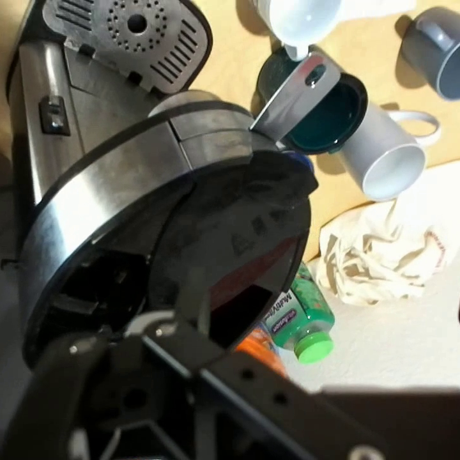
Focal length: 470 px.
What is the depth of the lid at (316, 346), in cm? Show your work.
True size ≈ 5.7 cm
Opposite edges: (296, 356), (331, 339)
Size in pixels = √((331 − 296)² + (356 − 339)²) = 39 px
Distance = focal length × true size ÷ size in pixels = 470 × 5.7 ÷ 39 = 68.7 cm
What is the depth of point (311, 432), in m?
0.074
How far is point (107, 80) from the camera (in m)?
0.448
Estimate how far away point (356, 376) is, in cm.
84.1
